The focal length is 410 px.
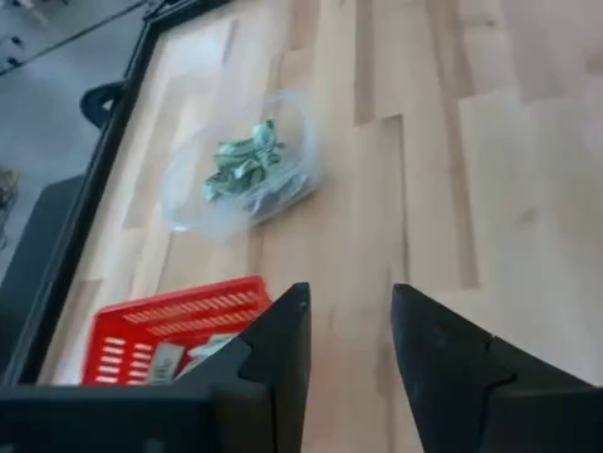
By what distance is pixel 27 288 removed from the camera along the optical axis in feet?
6.187

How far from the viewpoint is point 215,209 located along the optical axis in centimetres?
38.4

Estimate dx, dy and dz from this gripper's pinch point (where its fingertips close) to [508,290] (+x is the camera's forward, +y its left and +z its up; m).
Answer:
(0.128, -0.109, -0.017)

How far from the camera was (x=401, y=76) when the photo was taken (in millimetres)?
353

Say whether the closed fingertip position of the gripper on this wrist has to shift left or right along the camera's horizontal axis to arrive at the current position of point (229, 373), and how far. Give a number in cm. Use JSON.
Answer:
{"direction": "left", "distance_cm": 2.5}

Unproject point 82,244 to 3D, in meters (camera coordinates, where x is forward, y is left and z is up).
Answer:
(0.451, 0.239, -0.020)

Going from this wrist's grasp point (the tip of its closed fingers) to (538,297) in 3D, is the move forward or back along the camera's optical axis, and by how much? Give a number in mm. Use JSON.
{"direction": "forward", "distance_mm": 118}

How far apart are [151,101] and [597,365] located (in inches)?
20.84

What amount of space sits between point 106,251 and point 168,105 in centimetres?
19.4

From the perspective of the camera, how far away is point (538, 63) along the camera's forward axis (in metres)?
0.295

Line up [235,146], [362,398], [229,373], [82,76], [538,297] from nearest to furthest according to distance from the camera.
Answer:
[229,373], [538,297], [362,398], [235,146], [82,76]

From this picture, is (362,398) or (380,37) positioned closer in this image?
(362,398)

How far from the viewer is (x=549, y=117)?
10.73 inches

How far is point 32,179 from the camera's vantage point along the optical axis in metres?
2.375

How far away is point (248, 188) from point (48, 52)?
3681 mm

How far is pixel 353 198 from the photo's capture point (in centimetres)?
31.8

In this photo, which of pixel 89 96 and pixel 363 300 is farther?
pixel 89 96

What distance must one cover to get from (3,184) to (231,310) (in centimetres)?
283.9

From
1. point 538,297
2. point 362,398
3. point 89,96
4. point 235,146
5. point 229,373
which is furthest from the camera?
point 89,96

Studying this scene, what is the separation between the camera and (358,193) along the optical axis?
1.045 ft

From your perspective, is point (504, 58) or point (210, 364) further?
point (504, 58)

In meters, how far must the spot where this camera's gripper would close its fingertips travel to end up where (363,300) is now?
0.173

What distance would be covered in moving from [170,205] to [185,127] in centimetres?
10.6

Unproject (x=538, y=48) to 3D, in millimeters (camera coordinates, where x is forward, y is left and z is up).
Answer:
(301, -180, 135)

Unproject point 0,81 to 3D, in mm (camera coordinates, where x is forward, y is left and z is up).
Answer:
(3387, 2452, 1183)

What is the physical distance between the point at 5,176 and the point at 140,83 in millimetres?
2532

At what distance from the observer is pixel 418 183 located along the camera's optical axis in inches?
11.70
